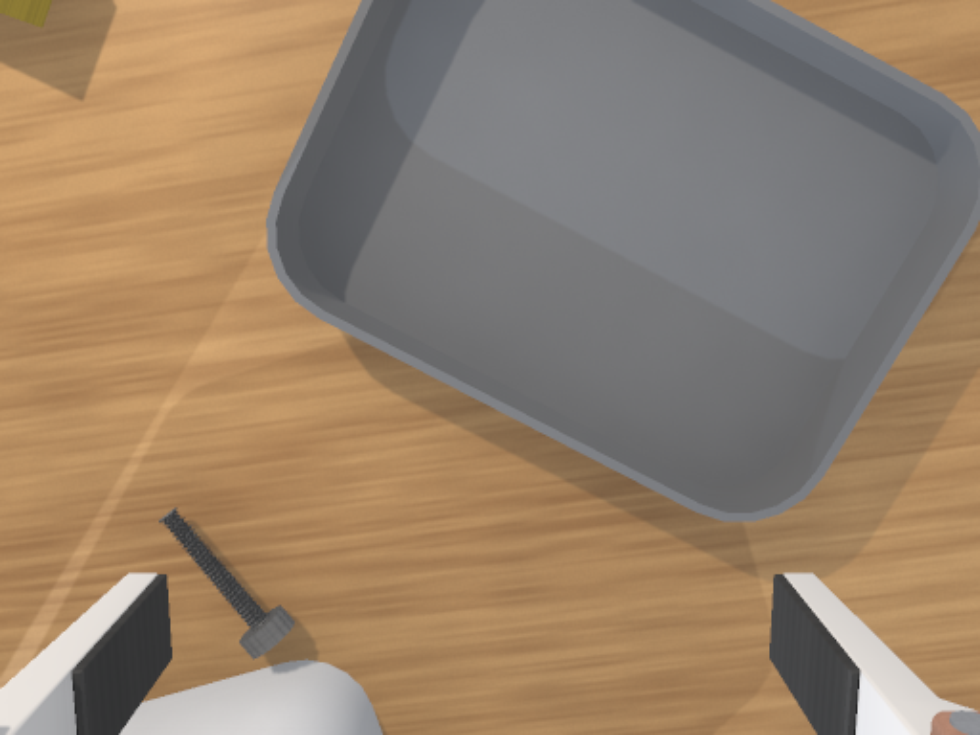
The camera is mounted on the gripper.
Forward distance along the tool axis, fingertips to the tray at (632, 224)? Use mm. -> about 85 mm
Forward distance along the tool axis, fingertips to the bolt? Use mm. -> about 84 mm
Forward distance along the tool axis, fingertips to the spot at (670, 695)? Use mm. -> about 88 mm
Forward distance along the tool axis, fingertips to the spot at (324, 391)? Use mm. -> about 92 mm
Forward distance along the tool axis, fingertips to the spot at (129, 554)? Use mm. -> about 95 mm
